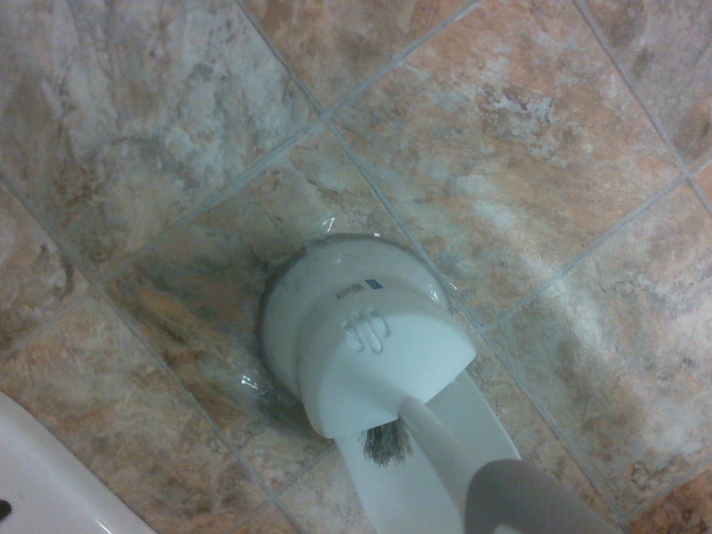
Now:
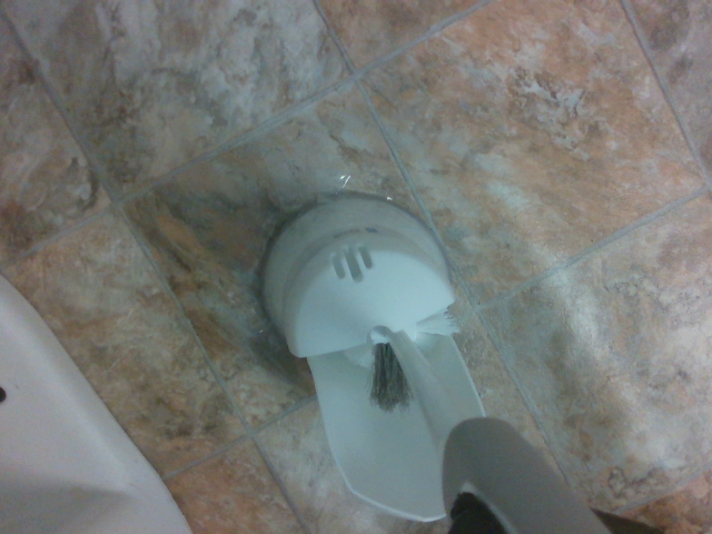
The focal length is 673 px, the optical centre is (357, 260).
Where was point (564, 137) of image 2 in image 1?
[540, 147]
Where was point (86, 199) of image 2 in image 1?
[62, 286]
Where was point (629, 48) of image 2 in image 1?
[590, 50]
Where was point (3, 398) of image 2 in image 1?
[9, 511]
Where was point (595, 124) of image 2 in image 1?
[569, 129]
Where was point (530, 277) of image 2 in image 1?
[528, 291]
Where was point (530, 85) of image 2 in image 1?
[499, 100]
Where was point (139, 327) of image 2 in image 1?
[139, 409]
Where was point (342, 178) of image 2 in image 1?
[326, 222]
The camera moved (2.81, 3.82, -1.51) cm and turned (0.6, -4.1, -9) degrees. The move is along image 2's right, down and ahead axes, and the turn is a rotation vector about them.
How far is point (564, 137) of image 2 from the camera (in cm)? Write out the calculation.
Match in image 1: (540, 147)
Lens distortion: small
Corrected for the turn = (540, 147) rotated by (-0.6, 4.1, 9) degrees = (608, 186)
Disparity in y = 186 − 137 = 49 px
Pixels from centre = 186 − 260 = -74 px
Depth = (focal length × move down − pixels from centre × move ahead) / disparity = (673 × 3.82 − (-74) × (-1.51)) / 49 = (2570.86 − 111.74) / 49 = 2459.12 / 49 = 50.2 cm
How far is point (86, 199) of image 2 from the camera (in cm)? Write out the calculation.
Match in image 1: (62, 286)
Lens distortion: small
Corrected for the turn = (62, 286) rotated by (-0.6, 4.1, 9) degrees = (117, 251)
Disparity in y = 251 − 199 = 52 px
Pixels from centre = 251 − 260 = -9 px
Depth = (focal length × move down − pixels from centre × move ahead) / disparity = (673 × 3.82 − (-9) × (-1.51)) / 52 = (2570.86 − 13.59) / 52 = 2557.27 / 52 = 49.2 cm
